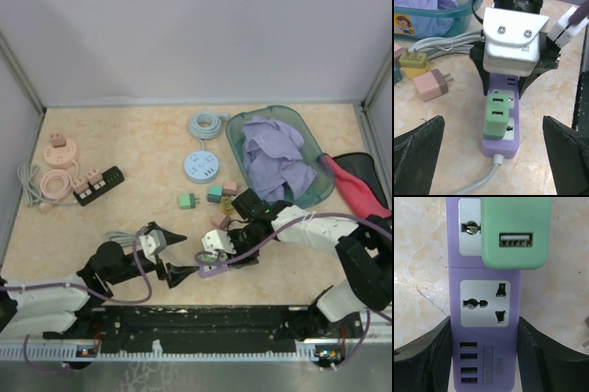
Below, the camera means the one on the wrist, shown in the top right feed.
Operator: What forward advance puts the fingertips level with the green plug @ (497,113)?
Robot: Still 32 mm.
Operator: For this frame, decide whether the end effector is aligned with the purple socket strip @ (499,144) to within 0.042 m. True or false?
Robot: false
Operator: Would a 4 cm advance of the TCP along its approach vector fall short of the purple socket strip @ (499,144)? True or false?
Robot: false
